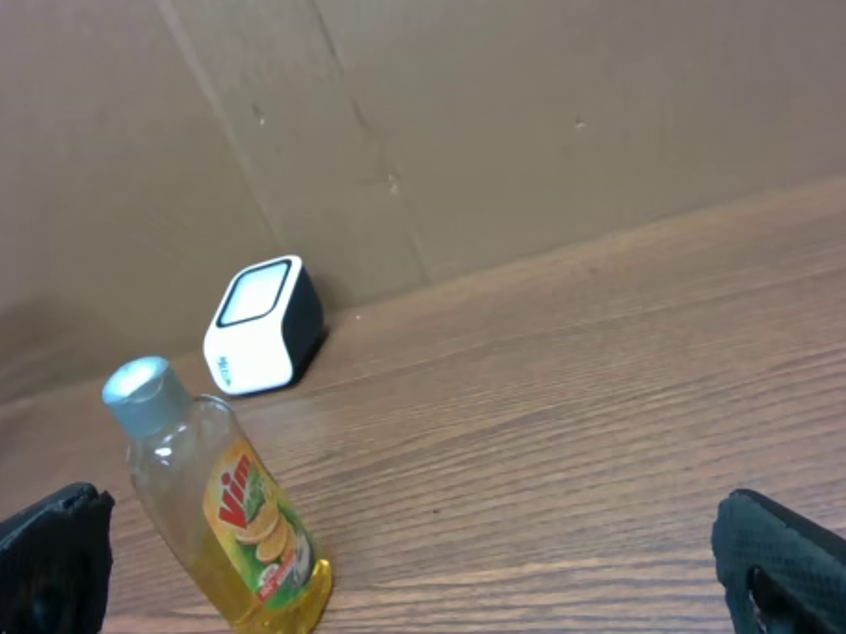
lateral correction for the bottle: Left
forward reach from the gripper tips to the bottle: 14.1 cm
